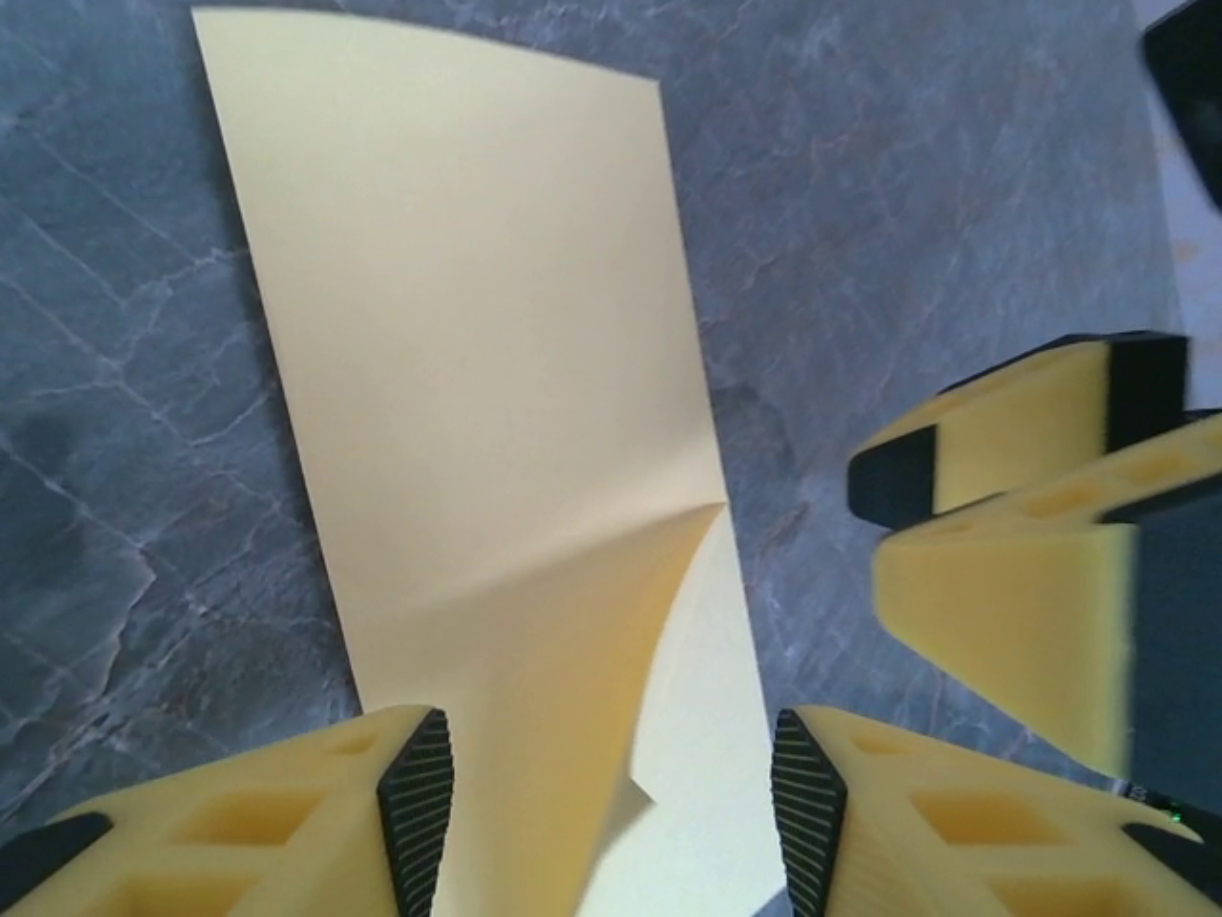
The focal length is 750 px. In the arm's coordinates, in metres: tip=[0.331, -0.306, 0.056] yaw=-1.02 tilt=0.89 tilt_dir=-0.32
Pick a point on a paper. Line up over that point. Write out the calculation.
Paper: at (455, 199)
Where the gripper would land: (438, 684)
Gap right in the image ≈ 0.002 m
Gap up in the image ≈ 0.083 m
Image right, in the arm's axes = (cos(yaw), sin(yaw)) = (cos(-1.02), sin(-1.02)) = (0.523, -0.852)
Image up, in the arm's axes = (-sin(yaw), cos(yaw)) = (0.852, 0.523)
Move = gap right × image right + gap up × image up = 0.002 × (0.523, -0.852) + 0.083 × (0.852, 0.523) = (0.072, 0.042) m
Goal = tip + move = (0.331, -0.306) + (0.072, 0.042) = (0.403, -0.264) m
Distance to move = √(0.072² + 0.042²) = 0.083 m
Lined up before moving (within 0.02 m)? 0.083 ≥ 0.02, so no
